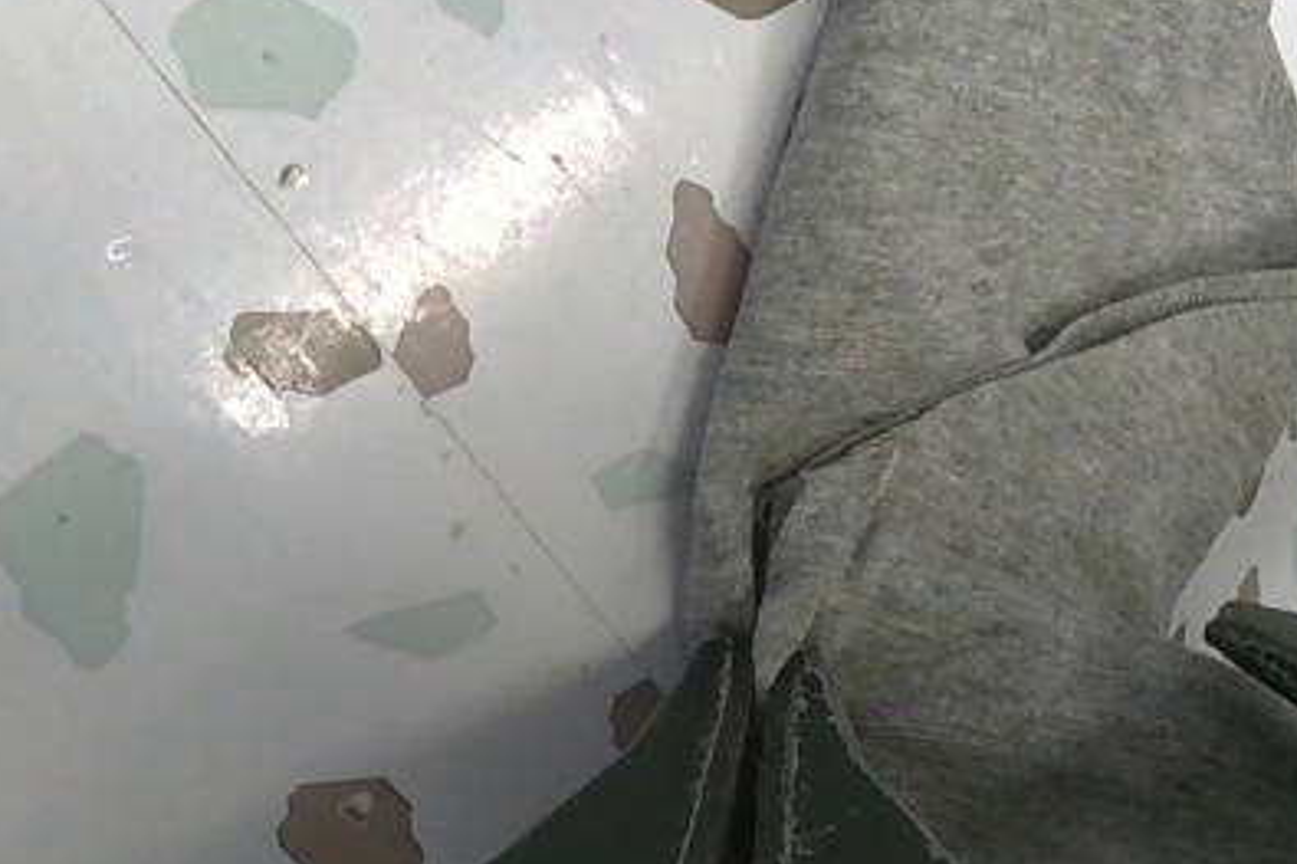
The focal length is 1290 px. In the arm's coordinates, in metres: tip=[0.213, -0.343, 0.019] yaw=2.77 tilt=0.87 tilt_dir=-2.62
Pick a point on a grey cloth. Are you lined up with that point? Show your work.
Grey cloth: pixel (1052, 297)
Going straight down, the gripper lands at: (718, 651)
Gap right in the picture ~ 0.049 m
Gap up in the picture ~ 0.042 m
Picture right, in the arm's axes = (cos(yaw), sin(yaw)) = (cos(2.77), sin(2.77)) = (-0.932, 0.363)
Picture up, in the arm's axes = (-sin(yaw), cos(yaw)) = (-0.363, -0.932)
Move = gap right * picture right + gap up * picture up = 0.049 * (-0.932, 0.363) + 0.042 * (-0.363, -0.932) = (-0.061, -0.021) m
Target = tip + move = (0.213, -0.343) + (-0.061, -0.021) = (0.152, -0.364) m
Distance to move = sqrt((-0.061)**2 + (-0.021)**2) = 0.065 m
Lined up (within 0.02 m)? 0.065 >= 0.02, so no
